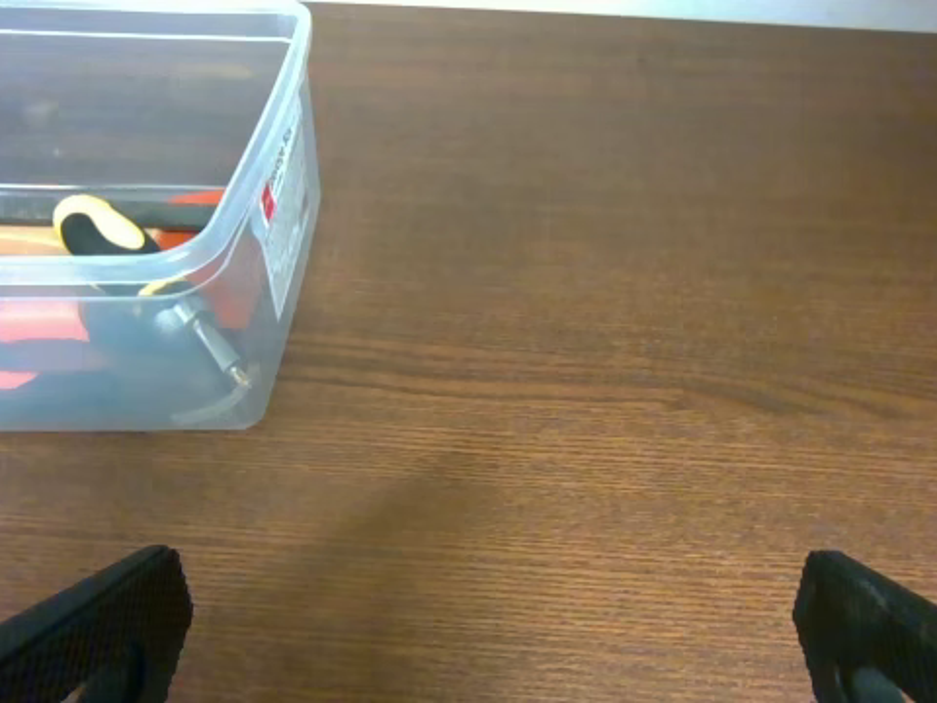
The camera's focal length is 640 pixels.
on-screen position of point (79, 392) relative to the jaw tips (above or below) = above
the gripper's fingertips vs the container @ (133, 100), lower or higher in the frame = lower
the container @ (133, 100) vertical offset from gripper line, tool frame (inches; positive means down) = -2.1
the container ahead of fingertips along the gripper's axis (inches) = 10.3
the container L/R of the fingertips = left
